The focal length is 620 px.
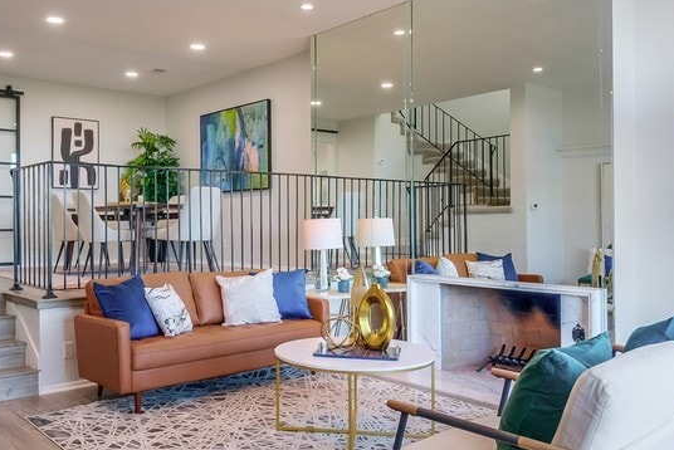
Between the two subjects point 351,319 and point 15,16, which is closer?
point 351,319

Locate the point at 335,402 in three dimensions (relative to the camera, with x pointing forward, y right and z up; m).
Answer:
(4.29, -0.03, -1.23)

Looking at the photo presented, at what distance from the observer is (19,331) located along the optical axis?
470cm

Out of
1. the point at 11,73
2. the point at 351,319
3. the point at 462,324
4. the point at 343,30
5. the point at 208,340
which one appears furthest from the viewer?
the point at 11,73

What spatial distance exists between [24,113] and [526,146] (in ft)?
21.9

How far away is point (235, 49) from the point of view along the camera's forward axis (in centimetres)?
684

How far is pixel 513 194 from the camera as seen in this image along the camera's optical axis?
4.69 meters

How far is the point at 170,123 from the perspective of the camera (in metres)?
9.36

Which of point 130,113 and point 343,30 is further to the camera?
point 130,113

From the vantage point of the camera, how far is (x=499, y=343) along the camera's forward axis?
4.90 m

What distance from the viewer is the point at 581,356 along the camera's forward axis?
2.22 metres

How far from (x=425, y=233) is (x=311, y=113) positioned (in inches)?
78.2

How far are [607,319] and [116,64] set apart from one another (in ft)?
19.9

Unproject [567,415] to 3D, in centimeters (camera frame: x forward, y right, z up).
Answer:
(182, 64, -54)

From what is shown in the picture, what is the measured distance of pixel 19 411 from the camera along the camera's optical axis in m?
3.99

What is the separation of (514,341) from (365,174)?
6.98 ft

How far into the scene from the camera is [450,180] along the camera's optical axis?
16.9ft

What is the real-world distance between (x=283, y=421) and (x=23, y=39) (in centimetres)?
498

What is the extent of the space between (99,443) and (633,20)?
4446 mm

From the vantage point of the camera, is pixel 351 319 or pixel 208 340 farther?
pixel 208 340

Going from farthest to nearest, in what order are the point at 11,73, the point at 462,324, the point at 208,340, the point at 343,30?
the point at 11,73 → the point at 343,30 → the point at 462,324 → the point at 208,340

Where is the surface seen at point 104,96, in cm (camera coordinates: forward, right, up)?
(878, -345, 191)

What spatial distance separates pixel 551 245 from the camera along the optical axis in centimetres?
451
